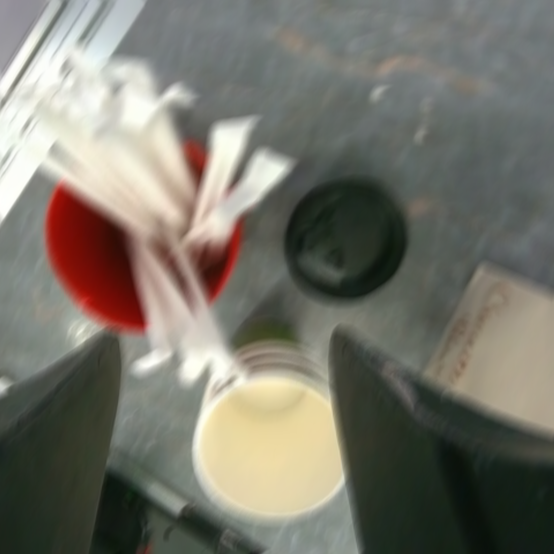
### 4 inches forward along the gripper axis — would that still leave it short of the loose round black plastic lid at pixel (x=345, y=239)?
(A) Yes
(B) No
(A) Yes

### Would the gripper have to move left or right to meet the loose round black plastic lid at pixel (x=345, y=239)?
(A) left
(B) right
(B) right

